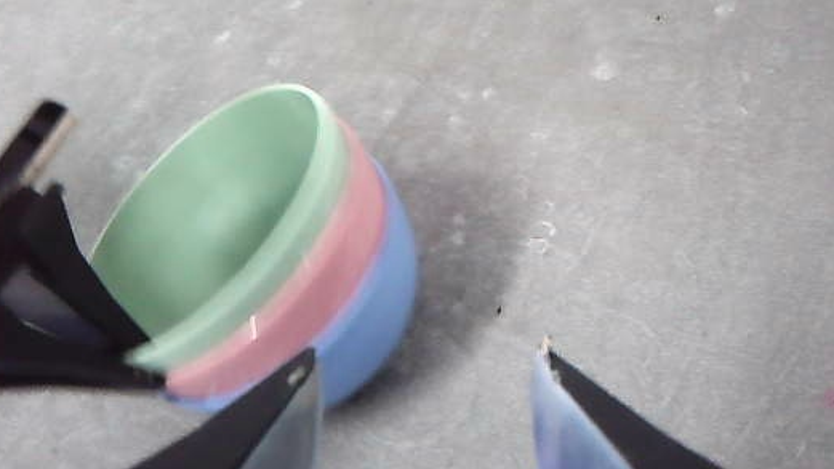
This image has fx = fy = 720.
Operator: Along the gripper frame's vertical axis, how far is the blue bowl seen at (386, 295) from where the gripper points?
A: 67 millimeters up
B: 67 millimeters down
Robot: B
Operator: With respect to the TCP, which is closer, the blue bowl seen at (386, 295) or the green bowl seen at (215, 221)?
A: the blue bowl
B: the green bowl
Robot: A
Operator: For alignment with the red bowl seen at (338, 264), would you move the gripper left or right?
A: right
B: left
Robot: B
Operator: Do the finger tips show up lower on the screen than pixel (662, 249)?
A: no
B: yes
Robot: B
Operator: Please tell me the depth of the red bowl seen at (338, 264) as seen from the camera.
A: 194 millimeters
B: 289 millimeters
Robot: B
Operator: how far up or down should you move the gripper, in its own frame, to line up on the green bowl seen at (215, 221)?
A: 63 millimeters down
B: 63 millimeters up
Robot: A
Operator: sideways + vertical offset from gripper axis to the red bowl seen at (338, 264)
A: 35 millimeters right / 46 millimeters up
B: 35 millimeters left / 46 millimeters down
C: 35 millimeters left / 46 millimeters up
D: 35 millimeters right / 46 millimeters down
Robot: B
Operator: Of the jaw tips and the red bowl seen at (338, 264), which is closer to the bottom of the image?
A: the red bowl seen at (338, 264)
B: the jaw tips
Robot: B
